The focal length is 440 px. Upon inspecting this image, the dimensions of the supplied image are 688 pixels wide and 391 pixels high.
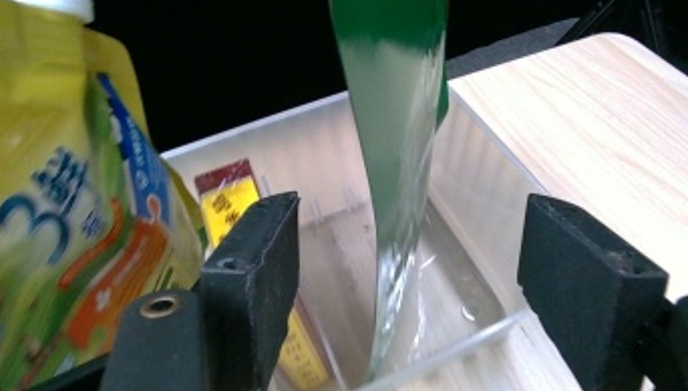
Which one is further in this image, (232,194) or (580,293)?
(232,194)

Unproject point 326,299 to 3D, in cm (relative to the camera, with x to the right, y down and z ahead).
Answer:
(-1.0, 6.6, 27.9)

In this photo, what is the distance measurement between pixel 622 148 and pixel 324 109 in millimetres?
238

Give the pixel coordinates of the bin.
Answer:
(485,212)

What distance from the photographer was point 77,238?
0.14 m

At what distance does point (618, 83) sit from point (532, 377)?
278 millimetres

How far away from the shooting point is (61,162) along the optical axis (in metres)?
0.13

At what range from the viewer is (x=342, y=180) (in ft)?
0.99

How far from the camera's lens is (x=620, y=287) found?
66 millimetres

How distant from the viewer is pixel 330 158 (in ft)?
0.93

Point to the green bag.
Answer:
(395, 101)

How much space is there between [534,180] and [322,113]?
0.407 ft

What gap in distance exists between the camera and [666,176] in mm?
306

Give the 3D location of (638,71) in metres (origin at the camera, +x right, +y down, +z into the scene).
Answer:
(0.266, -0.112, 0.377)

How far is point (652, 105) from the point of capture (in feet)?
1.15

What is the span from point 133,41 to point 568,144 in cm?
71.8

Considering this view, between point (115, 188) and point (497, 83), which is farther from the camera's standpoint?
point (497, 83)

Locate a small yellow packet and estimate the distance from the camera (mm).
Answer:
(226, 196), 165 mm

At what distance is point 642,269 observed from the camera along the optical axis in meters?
0.07

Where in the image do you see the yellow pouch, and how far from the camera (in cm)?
(51, 182), 12.8 cm

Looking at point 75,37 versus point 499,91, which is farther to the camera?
point 499,91
